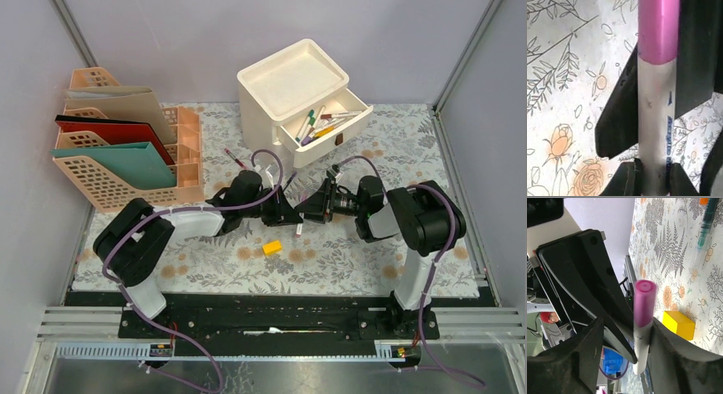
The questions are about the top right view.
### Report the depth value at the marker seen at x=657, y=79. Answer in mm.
about 122mm

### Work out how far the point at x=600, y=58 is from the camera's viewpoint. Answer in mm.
about 244mm

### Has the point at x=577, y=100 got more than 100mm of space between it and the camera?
yes

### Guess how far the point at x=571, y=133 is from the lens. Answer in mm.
about 231mm

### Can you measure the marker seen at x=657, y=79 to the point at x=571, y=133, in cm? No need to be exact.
about 12cm

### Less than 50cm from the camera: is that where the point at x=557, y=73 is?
yes

